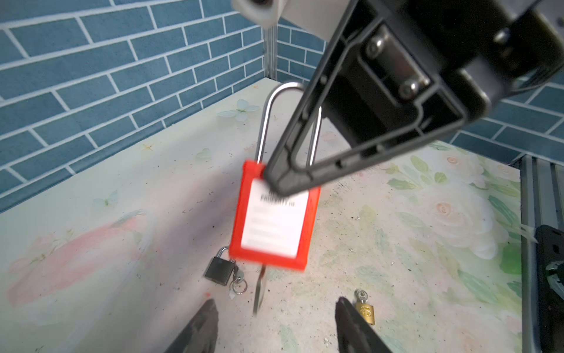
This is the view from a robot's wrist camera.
What's the approach-axis offset to the brass padlock located at (365,308) from the fingertips? Round it.
approximately 10 cm
How should I move — left/right, up/down — so the gripper aims at the brass padlock located at (365,308)? Round it.
right 12 cm, down 14 cm
lateral/vertical alignment correction for the red safety padlock located at (275,221)
Round it.
right 0 cm, up 4 cm
